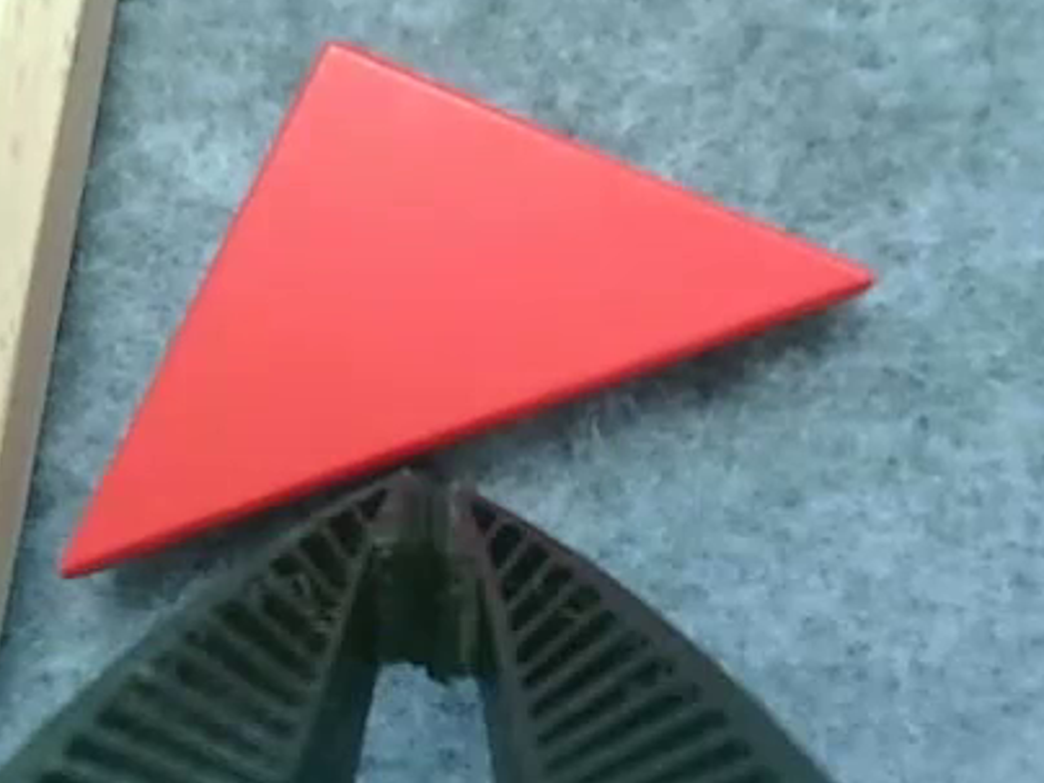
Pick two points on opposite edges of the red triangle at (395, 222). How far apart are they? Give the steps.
Real span ~ 4.7 cm
Endpoints: (331, 44), (472, 435)
Span in the image = sqrt((472 - 331)**2 + (435 - 44)**2) = 416 px
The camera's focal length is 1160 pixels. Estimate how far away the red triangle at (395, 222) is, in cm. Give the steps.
Distance from the camera = focal length * real span / span in the image = 1160 * 4.7 / 416 = 13.1 cm
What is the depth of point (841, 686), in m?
0.128
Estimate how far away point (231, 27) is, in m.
0.144
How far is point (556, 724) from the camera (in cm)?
9.0
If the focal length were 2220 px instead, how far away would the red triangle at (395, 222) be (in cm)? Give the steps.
Distance from the camera = focal length * real span / span in the image = 2220 * 4.7 / 416 = 25.1 cm
